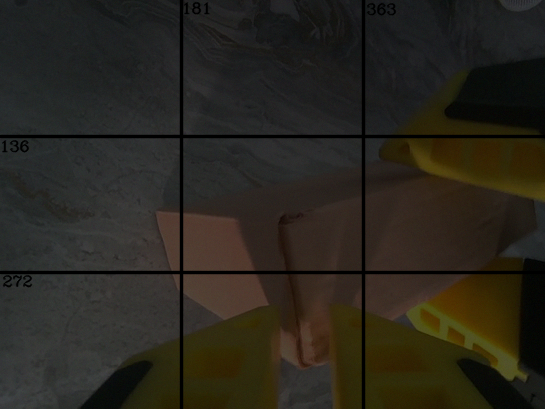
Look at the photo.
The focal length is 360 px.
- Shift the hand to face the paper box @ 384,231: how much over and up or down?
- Needs 2.6 cm to the right and 1.1 cm up to point at the paper box @ 384,231.
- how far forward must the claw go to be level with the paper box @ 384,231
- Around 2.8 cm forward.
